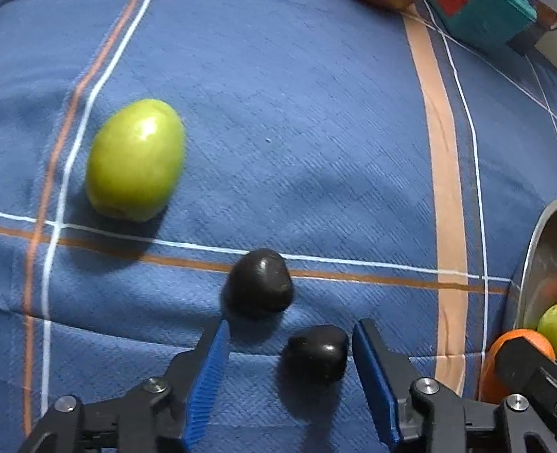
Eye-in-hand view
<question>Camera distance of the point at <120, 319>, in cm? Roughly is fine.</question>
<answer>It's 11 centimeters away.</answer>
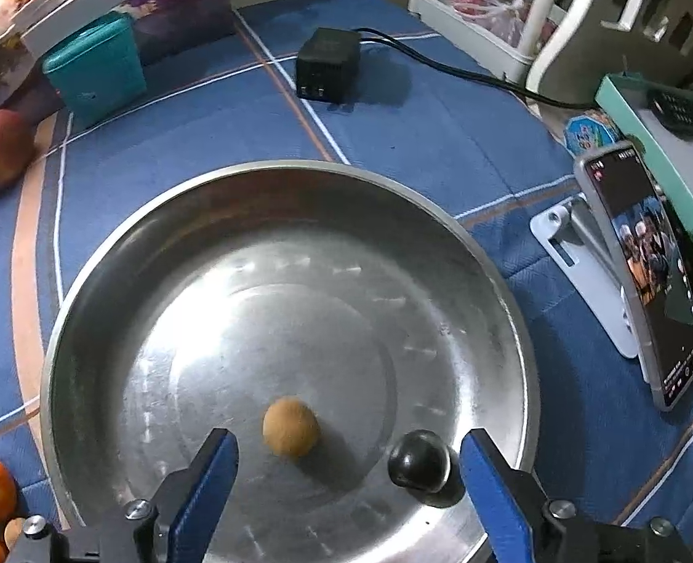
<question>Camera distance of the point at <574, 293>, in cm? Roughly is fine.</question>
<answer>It's 21 centimeters away.</answer>
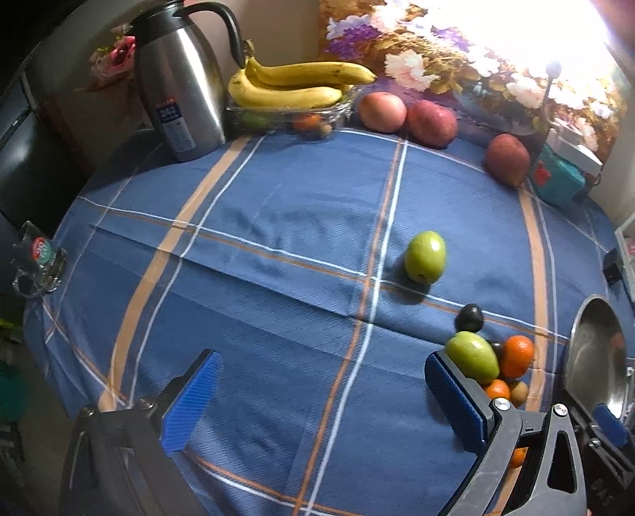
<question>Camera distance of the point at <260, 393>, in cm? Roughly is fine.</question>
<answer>It's 18 centimeters away.</answer>
